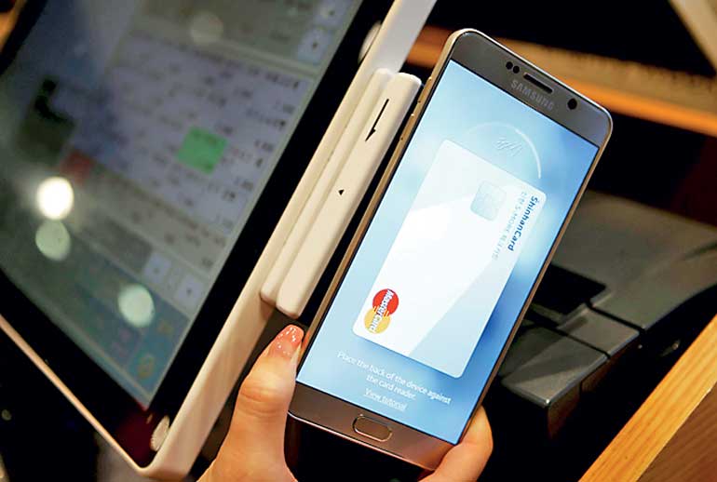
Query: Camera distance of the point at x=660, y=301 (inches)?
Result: 15.8 inches
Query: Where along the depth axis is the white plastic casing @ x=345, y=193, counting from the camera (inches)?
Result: 13.0 inches
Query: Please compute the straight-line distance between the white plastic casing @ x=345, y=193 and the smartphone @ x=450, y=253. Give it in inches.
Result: 1.9 inches
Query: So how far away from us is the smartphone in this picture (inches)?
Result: 13.8 inches
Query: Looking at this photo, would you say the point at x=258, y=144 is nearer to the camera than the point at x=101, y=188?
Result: Yes
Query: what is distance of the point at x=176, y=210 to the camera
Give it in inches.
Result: 14.8 inches
